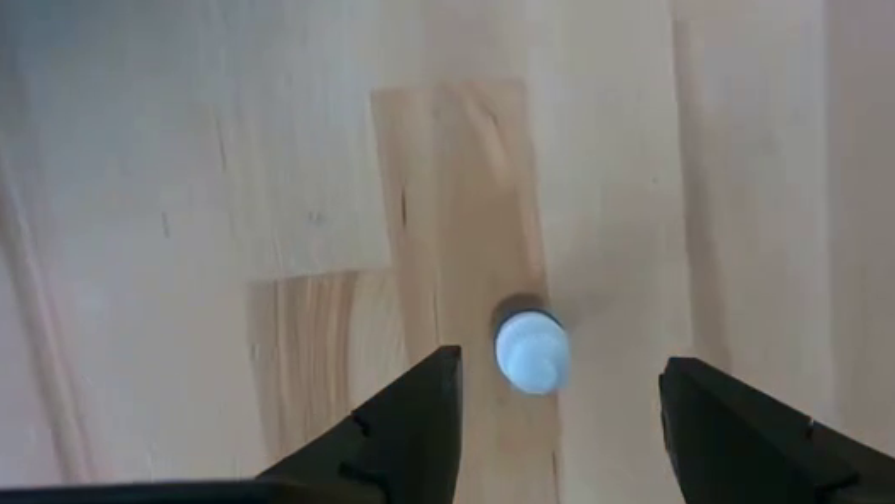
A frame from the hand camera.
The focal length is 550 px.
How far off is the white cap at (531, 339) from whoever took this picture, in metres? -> ~0.125 metres
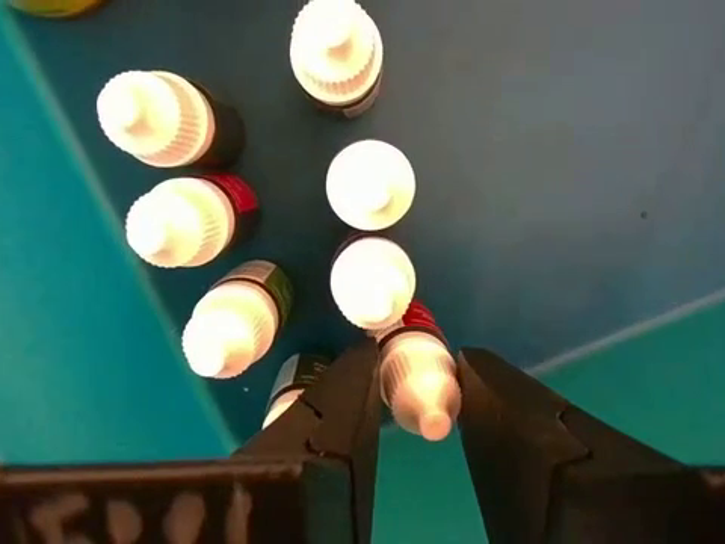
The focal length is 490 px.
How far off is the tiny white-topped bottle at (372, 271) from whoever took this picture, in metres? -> ~0.094 metres
